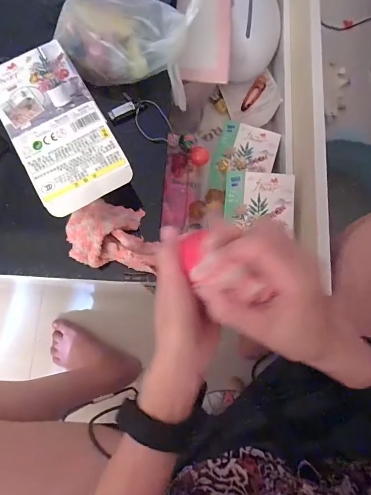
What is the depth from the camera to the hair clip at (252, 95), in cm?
58.9
